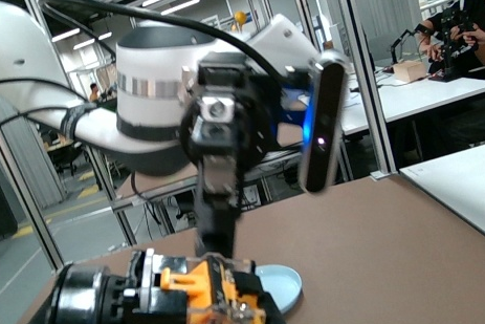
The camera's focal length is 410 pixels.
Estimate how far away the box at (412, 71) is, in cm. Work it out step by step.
Physical size: about 18.7 cm
Opposite edges: (394, 71), (425, 71)
Apparent size = 425 - 394 = 31 px
Depth = focal length * physical size / apparent size = 410 * 18.7 / 31 = 247.3 cm
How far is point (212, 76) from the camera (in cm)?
30.6
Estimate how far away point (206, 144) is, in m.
0.283
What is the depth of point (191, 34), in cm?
34.8
